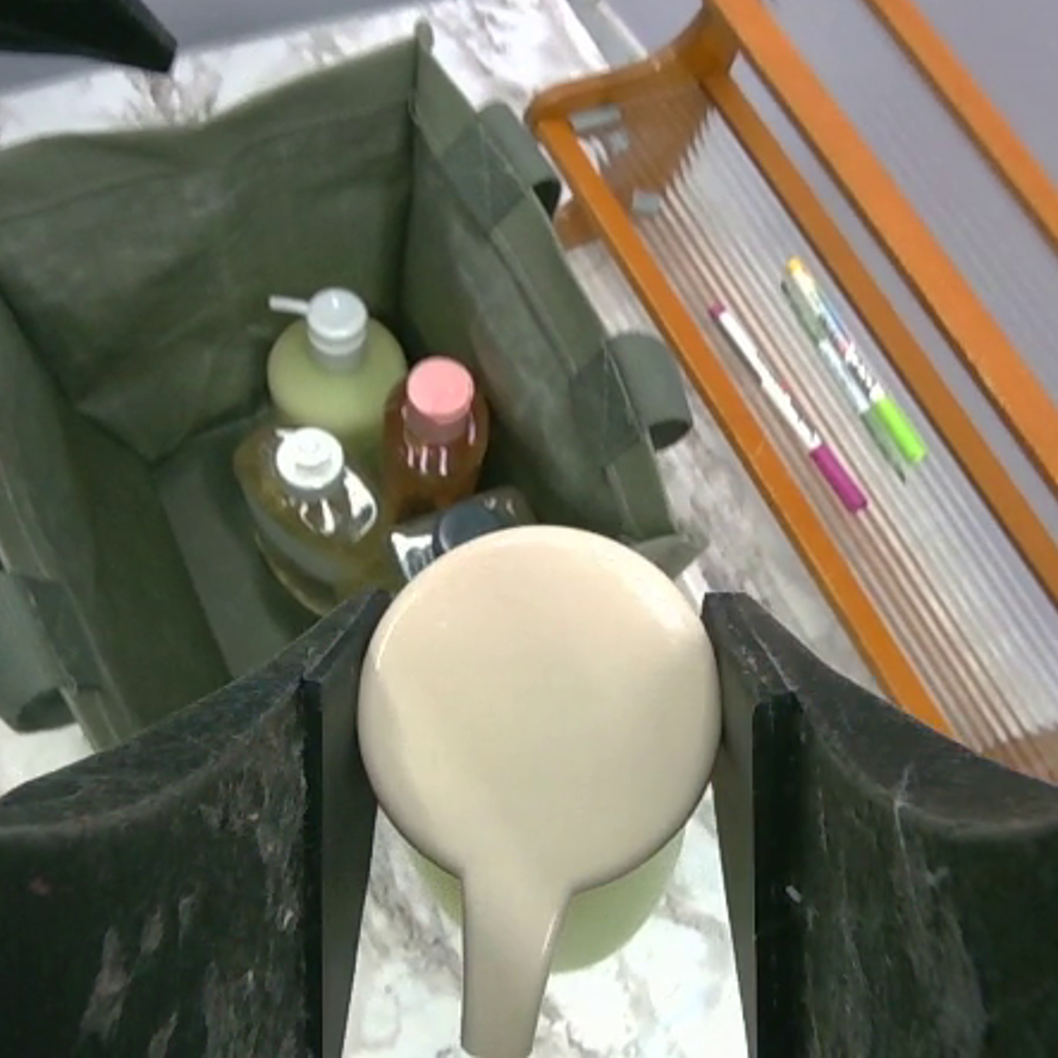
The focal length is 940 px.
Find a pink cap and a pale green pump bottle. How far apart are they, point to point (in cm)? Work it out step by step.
Pink cap: pixel (438, 390), depth ≈ 43.5 cm
Pale green pump bottle: pixel (337, 364), depth ≈ 49.5 cm
Difference across the image ≈ 6.6 cm
Depth difference = 49.5 - 43.5 = 6.0 cm
Distance = sqrt(difference across the image^2 + depth difference^2) = sqrt(6.6^2 + 6.0^2) = 8.9 cm
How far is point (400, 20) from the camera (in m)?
0.782
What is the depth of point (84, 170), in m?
0.351
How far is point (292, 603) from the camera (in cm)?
57.5
